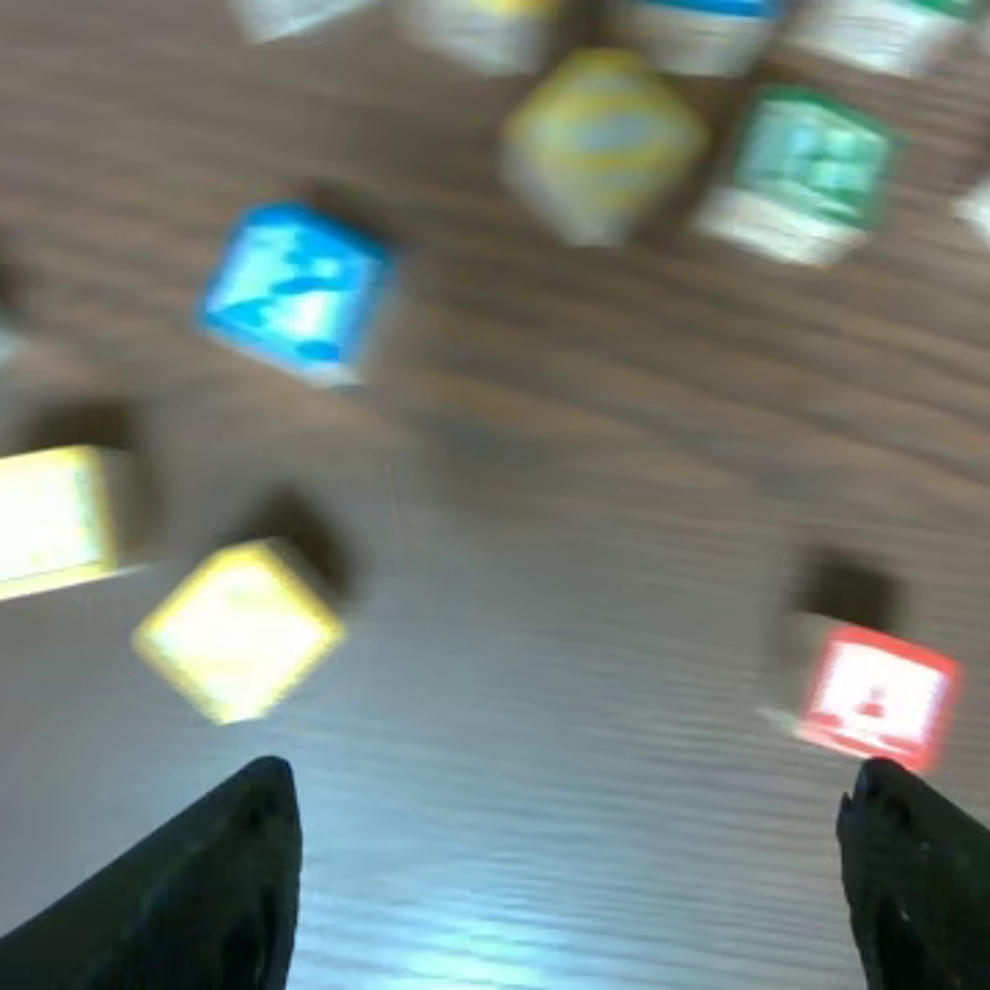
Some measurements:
Question: what depth is the yellow block @ (x=17, y=510) at
Answer: around 19 cm

Question: what depth is the blue-bordered wooden cube @ (x=292, y=301) at
Answer: around 20 cm

Question: what sideways move puts the gripper in line with the yellow block @ (x=17, y=510)?
Answer: 12 cm to the left

Question: How far does the blue-bordered wooden cube @ (x=292, y=301) sit to either side of the jaws?
Answer: 6 cm to the left

Question: In image space from the wrist cam, does the gripper go up or down toward the blue-bordered wooden cube @ (x=292, y=301)?
Answer: up

